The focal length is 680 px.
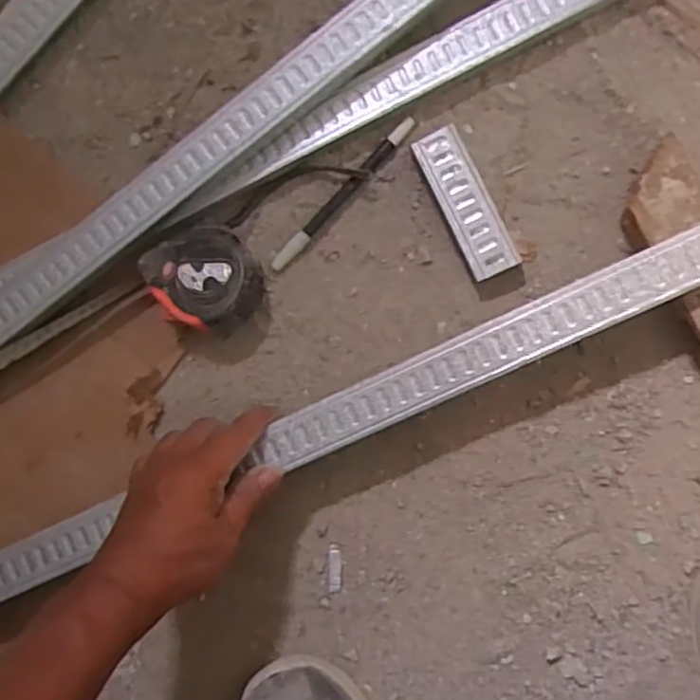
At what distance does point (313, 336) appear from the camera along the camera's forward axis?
0.51m

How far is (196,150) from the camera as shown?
48.2cm

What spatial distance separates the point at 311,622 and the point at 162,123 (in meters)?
0.40

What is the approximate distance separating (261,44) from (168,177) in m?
0.13

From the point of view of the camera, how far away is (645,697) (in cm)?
47.1

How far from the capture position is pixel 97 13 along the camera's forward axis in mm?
535

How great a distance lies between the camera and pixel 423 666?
19.57 inches

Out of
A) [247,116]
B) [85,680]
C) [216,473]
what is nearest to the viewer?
[85,680]

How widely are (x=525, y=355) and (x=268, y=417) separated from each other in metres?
0.18

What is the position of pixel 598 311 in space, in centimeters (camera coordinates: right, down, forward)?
(15.9, -2.5, 43.3)

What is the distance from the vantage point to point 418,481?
0.50m

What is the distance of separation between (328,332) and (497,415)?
5.49 inches

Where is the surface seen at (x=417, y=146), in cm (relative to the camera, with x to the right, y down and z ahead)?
(4.9, -14.7, 49.0)

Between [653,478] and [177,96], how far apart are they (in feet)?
1.50

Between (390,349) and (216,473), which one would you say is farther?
(390,349)

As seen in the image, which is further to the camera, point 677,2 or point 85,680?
point 677,2

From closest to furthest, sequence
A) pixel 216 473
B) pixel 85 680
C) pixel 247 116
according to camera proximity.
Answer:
pixel 85 680 < pixel 216 473 < pixel 247 116

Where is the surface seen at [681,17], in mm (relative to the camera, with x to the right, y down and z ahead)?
(239, -240, 488)

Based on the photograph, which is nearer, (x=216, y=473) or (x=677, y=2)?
(x=216, y=473)

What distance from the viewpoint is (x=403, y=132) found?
0.50 metres

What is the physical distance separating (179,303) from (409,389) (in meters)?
0.17

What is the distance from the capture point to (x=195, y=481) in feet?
1.36

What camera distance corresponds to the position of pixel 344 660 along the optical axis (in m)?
0.50
